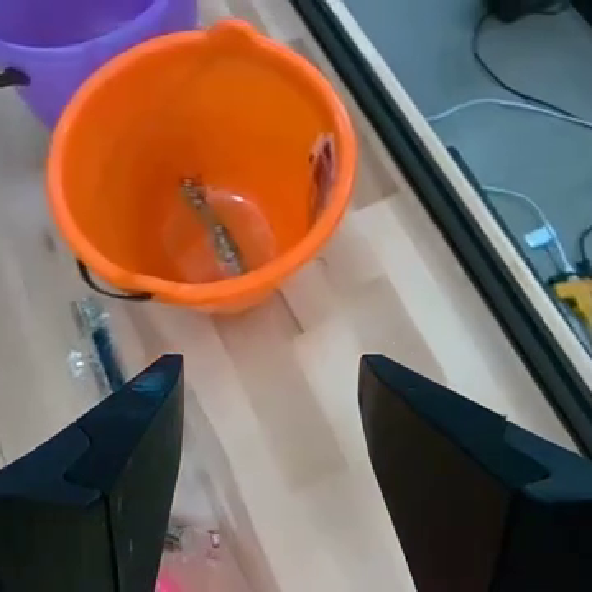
Along the viewing direction, how far away is the orange bucket? Measure in m.
=> approximately 0.390 m
How broad is the orange bucket? Measure in m.
=> approximately 0.168 m
